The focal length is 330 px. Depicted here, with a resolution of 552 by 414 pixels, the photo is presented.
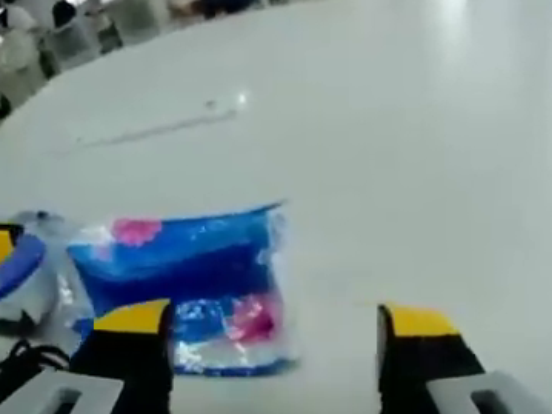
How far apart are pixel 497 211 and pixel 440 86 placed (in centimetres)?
17.6

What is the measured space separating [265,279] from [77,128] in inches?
16.67

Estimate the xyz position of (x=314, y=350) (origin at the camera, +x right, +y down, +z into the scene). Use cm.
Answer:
(1.9, 7.0, 14.7)

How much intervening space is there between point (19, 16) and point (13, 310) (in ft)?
11.78

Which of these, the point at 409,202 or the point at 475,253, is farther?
the point at 409,202

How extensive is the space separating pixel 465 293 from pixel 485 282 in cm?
1.4

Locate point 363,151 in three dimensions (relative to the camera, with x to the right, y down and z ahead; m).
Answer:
(0.068, -0.042, 0.244)

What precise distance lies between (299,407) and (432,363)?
8.2 centimetres

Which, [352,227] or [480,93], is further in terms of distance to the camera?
[480,93]

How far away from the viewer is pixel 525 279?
0.452 ft

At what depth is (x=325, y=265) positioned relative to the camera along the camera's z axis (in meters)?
0.18

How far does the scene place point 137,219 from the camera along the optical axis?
0.24 metres

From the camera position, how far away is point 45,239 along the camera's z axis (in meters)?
0.23

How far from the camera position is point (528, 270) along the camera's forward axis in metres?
0.14

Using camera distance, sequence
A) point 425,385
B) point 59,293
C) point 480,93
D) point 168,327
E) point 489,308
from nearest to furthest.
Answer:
1. point 425,385
2. point 168,327
3. point 489,308
4. point 59,293
5. point 480,93

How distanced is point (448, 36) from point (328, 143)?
31.8cm

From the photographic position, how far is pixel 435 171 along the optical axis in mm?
211

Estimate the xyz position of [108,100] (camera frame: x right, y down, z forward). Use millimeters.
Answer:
(-284, -171, 477)

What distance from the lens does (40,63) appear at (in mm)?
2505

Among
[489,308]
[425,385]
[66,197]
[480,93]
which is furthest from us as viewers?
[66,197]

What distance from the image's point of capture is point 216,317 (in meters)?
0.16

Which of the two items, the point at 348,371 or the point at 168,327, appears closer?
the point at 168,327

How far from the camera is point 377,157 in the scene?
0.24 m
